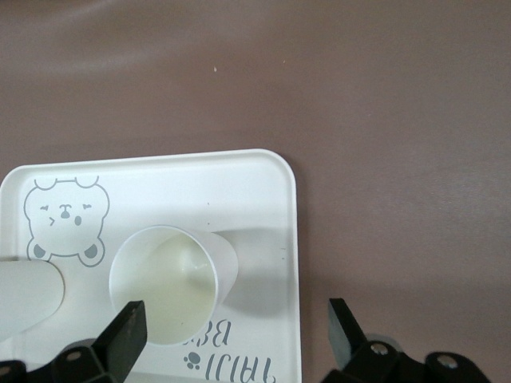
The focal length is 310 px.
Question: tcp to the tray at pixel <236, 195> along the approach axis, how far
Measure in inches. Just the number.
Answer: 5

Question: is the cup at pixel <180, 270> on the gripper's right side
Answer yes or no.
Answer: no

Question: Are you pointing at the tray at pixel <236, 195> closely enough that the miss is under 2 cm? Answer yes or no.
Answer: no

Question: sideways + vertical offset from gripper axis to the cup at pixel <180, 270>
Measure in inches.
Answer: left: 2, down: 1

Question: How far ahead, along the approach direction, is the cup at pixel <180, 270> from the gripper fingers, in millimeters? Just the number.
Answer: 116

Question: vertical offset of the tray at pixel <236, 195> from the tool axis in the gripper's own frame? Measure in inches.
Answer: up: 2

